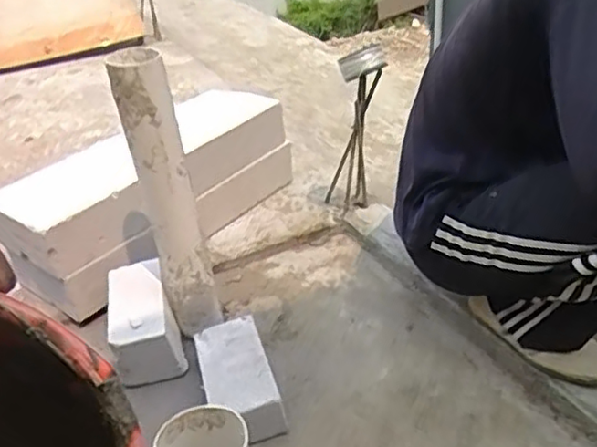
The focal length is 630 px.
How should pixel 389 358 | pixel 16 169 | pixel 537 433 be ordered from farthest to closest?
pixel 16 169, pixel 389 358, pixel 537 433

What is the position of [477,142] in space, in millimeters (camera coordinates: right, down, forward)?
(272, -123, 944)

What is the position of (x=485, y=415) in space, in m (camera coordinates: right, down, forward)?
(0.280, 0.288, 0.942)

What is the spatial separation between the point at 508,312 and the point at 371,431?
279 mm

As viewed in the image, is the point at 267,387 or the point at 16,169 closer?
the point at 267,387

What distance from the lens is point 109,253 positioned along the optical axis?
114.9 cm

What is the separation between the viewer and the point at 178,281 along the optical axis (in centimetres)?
104.5

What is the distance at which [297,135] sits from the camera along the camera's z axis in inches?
72.82

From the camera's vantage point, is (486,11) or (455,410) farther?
(455,410)

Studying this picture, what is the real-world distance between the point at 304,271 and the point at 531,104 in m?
0.61

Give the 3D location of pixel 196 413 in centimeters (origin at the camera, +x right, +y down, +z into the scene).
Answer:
(-10.4, 19.4, 65.4)

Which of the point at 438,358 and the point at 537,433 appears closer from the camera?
the point at 537,433

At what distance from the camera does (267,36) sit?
2.85 metres

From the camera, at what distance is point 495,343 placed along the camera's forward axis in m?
1.02

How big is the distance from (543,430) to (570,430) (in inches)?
1.47

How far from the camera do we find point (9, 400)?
0.54m

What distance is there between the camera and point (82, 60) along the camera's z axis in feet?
7.97

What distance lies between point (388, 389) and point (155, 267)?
17.89 inches

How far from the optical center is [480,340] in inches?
41.19

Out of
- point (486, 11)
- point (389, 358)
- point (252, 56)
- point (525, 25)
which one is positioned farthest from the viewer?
point (252, 56)

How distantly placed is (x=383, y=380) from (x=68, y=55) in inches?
79.12

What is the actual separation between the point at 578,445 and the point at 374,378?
309mm

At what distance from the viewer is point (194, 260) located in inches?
40.43
